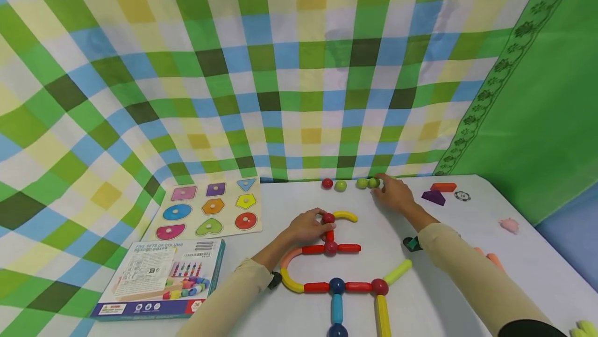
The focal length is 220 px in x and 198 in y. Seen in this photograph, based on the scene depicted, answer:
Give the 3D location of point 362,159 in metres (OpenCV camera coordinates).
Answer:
(0.201, -0.034, 0.650)

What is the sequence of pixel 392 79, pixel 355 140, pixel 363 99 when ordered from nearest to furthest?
1. pixel 392 79
2. pixel 363 99
3. pixel 355 140

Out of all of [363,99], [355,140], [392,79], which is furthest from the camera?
[355,140]

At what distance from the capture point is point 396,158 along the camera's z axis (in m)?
0.637

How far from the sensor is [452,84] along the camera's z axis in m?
0.500

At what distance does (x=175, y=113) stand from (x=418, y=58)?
1.821 ft

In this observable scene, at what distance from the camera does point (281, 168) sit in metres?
0.692

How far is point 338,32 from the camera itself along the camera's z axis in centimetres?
40.1

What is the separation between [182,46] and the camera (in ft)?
1.392

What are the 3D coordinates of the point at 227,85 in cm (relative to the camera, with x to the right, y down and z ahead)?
(-15.2, -20.8, 49.3)

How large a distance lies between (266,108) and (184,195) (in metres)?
0.400

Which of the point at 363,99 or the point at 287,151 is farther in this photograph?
the point at 287,151

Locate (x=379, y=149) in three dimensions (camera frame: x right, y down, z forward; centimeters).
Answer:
(23.6, -6.2, 61.0)

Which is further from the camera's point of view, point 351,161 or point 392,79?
point 351,161

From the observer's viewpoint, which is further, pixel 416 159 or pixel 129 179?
pixel 416 159

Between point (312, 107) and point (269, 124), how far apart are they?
12.4cm

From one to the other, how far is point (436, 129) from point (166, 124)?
69.7cm

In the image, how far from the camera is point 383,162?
0.657m

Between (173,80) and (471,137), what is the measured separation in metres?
0.762

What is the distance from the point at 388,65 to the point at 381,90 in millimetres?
57

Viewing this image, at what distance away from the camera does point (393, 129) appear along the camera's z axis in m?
0.559

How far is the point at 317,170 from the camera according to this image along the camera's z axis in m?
0.687

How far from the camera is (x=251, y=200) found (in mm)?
650
